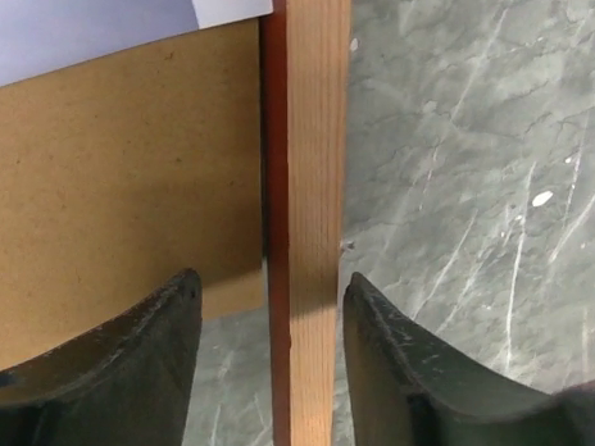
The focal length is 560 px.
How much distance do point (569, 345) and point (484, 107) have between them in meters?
0.140

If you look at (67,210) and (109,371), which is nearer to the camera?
(109,371)

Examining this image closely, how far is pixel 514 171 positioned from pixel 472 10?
58 mm

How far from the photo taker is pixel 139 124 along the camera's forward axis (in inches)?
4.92

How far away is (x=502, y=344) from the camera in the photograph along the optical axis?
0.748ft

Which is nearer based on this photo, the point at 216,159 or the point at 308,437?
the point at 216,159

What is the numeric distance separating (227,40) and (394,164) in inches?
2.51

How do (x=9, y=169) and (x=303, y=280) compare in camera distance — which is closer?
(x=9, y=169)

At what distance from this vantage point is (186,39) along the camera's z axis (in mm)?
120

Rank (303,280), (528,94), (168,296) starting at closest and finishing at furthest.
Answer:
(168,296)
(303,280)
(528,94)

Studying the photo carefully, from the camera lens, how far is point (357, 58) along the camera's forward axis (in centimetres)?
14.1

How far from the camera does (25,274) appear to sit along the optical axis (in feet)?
0.436

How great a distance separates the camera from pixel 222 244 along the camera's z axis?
5.92 inches

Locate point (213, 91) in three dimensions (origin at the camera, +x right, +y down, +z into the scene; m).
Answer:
(-0.019, -0.030, 0.128)

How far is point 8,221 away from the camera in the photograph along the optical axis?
0.125 m

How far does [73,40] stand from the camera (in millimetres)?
110

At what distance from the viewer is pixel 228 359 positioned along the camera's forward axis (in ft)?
0.579

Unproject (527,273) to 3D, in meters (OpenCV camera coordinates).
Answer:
(0.088, 0.019, 0.211)

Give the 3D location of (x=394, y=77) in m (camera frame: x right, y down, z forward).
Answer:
(0.026, -0.039, 0.148)

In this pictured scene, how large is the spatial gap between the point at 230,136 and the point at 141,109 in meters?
0.022

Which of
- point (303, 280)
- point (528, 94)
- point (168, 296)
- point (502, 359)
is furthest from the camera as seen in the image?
point (502, 359)

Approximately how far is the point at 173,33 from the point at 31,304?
0.249 feet
